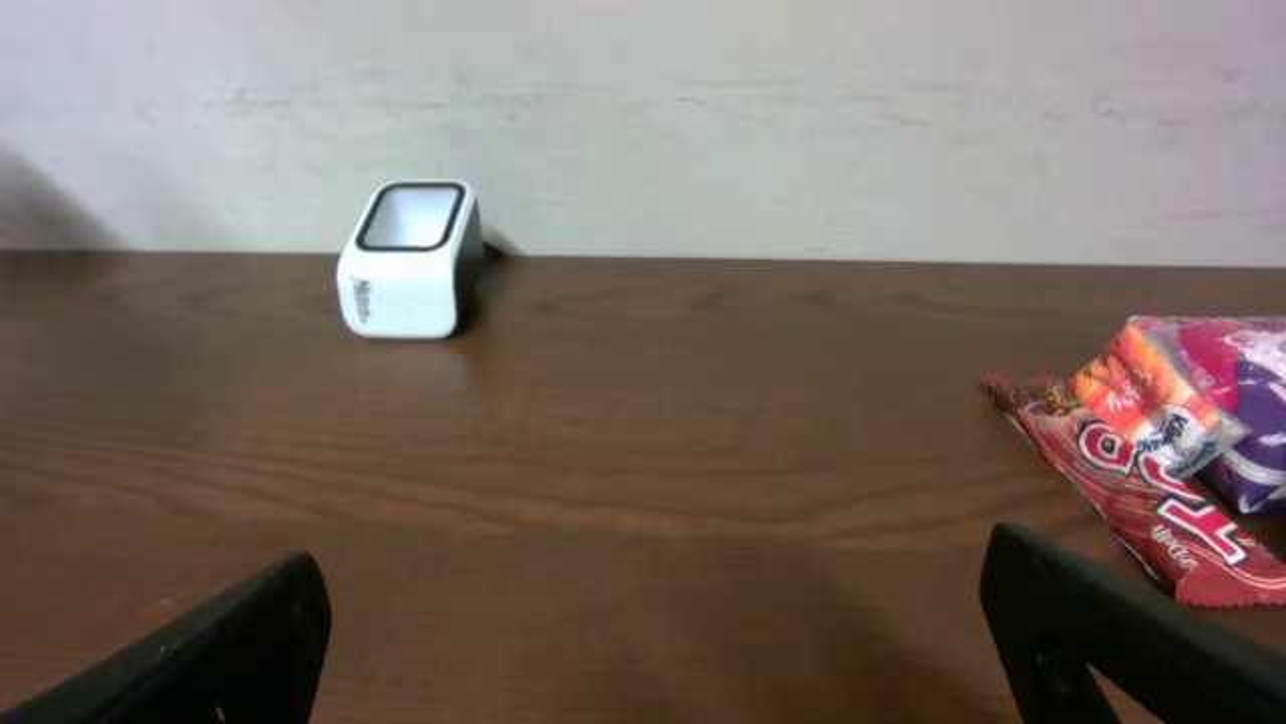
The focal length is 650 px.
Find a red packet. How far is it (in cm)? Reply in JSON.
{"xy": [1198, 554], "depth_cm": 27.7}
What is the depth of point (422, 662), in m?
0.267
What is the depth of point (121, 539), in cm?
32.5
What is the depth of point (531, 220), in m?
0.595
